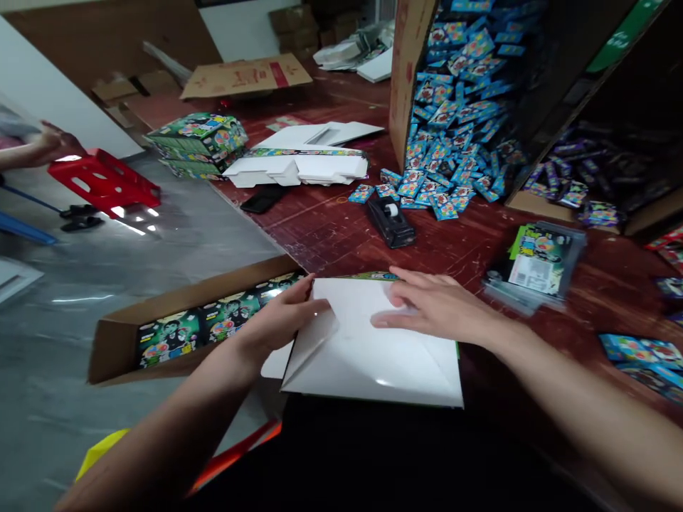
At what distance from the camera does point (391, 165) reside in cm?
74.4

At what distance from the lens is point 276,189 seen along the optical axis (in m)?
0.69

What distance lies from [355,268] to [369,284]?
0.14 m

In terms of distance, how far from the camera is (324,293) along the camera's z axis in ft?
1.13

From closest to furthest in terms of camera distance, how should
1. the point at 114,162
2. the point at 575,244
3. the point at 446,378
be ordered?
the point at 446,378, the point at 575,244, the point at 114,162

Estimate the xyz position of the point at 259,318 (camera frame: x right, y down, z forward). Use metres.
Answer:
(-0.093, 0.094, 0.260)

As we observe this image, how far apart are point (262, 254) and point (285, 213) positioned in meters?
0.85

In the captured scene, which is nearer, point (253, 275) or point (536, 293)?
point (536, 293)

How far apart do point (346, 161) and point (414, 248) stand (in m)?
0.36

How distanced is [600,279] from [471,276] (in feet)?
0.76

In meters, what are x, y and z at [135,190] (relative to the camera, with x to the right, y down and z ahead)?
(-1.536, -0.652, 1.690)

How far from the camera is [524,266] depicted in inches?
16.30

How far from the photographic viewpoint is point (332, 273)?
47.6cm

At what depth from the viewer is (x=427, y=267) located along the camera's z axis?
468mm

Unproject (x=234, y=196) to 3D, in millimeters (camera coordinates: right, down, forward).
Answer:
(-322, -237, 679)

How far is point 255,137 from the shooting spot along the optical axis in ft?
3.14

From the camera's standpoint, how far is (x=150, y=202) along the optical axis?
1771 millimetres

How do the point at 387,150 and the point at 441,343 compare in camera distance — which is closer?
the point at 441,343

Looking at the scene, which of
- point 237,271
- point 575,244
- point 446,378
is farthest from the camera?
point 237,271

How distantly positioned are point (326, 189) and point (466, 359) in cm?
61.7

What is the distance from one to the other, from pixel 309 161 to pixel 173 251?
1389 mm

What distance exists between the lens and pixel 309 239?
54.5 cm
